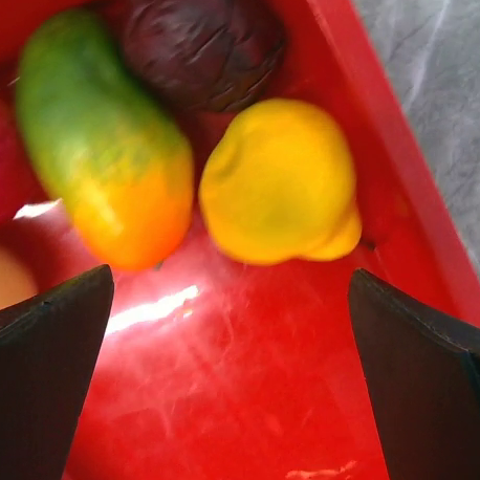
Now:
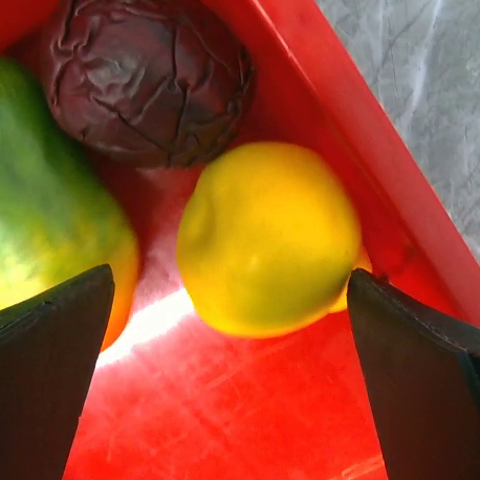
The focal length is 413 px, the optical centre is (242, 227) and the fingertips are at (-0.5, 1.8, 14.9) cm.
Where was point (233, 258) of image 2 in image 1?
[250, 192]
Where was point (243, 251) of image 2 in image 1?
[258, 187]
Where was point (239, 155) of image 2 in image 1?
[266, 104]
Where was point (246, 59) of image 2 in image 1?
[283, 31]
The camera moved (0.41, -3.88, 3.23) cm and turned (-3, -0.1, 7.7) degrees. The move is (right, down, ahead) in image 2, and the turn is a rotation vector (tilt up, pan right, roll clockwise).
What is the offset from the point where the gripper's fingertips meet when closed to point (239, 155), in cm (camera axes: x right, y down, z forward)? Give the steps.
In image 1: (266, 104)
Lens distortion: small
With the camera's turn undone = (266, 104) rotated by (3, 0.1, -7.7) degrees = (249, 78)
Disparity in y = 78 − 155 = -77 px
Pixels from centre = 78 − 227 = -149 px
Depth = (focal length × move down − pixels from centre × move ahead) ÷ disparity = (413 × (-3.88) − (-149) × 3.23) ÷ (-77) = (-1602.44 − (-481.27)) ÷ (-77) = -1121.17 ÷ (-77) = 14.6 cm
Right of the camera = (x − centre x) × depth ÷ focal length = (239 − 242) × 14.6 ÷ 413 = -0.1 cm
Down from the camera = (y − centre y) × depth ÷ focal length = (155 − 227) × 14.6 ÷ 413 = -2.5 cm
From the fingertips = (right, down, depth) − fingertips = (-0.1, -2.5, 14.6) − (-0.5, 1.8, 14.9) = (0.4, -4.3, -0.3) cm
Between the fingers? no
